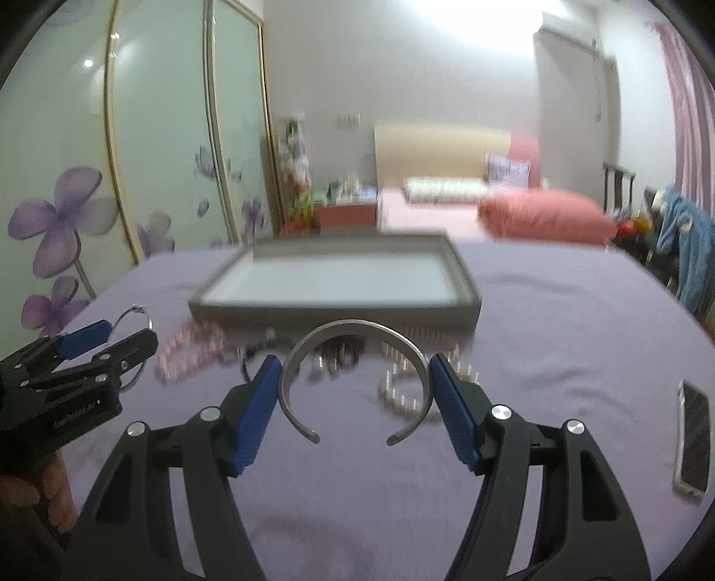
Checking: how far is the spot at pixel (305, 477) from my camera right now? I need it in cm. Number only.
14
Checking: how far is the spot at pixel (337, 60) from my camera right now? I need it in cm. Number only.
166
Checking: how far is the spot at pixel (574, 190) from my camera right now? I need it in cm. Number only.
193
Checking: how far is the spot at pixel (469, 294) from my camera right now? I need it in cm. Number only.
29
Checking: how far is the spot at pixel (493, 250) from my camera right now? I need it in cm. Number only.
42
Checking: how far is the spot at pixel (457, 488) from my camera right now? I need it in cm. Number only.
13
